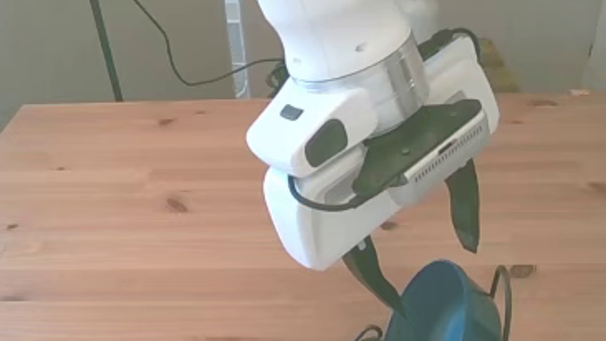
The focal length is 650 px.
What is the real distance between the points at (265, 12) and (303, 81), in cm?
5.1
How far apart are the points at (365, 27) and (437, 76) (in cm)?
9.6
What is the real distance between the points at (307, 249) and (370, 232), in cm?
6.1
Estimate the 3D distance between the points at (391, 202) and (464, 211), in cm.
8.6
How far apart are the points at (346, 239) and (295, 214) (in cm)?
5.5
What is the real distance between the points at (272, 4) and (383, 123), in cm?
10.4
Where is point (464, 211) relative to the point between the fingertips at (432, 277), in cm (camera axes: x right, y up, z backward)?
2.3, 5.7, 1.6
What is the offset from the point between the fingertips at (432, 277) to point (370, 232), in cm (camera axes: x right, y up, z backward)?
-5.9, 4.6, 6.4
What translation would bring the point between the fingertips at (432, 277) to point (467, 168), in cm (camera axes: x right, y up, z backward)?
2.3, 9.3, 2.6
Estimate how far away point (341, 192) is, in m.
0.448
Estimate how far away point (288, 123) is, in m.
0.423
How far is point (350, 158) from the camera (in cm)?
43.0
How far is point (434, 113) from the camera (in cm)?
47.9
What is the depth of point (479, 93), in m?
0.494
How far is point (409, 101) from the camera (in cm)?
42.6
